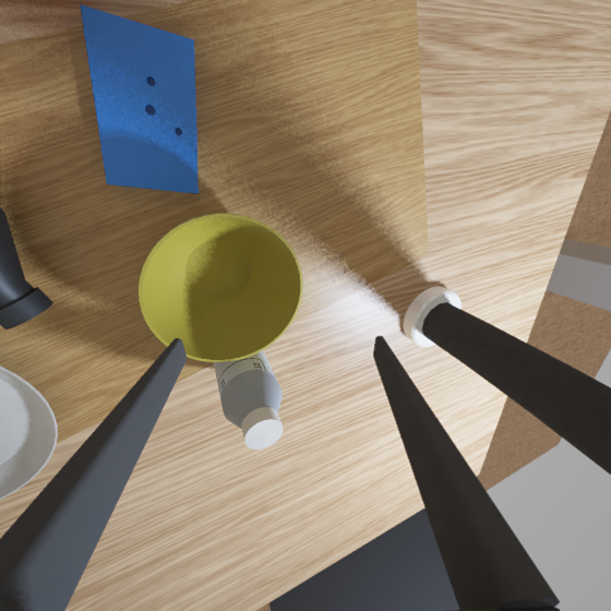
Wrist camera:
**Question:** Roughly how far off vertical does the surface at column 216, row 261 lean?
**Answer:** approximately 90 deg

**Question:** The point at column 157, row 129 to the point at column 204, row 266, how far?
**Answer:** approximately 4.2 inches

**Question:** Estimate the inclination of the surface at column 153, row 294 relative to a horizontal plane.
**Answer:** approximately 72 deg

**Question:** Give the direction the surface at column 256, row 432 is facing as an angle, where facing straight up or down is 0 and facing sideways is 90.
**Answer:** approximately 1 deg

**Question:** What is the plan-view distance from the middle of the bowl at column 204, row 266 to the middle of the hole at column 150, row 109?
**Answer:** approximately 5.0 inches

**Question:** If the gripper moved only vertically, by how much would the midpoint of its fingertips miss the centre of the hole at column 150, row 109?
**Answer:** approximately 5.0 inches

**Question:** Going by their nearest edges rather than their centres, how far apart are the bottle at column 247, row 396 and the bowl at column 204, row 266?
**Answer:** approximately 0.4 inches

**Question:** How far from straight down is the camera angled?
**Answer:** approximately 34 deg

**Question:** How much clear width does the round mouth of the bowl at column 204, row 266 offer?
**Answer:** approximately 4.6 inches

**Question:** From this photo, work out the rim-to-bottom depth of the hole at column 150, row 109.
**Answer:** approximately 0.2 inches

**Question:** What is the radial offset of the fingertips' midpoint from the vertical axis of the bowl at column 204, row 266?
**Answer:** approximately 0.5 inches

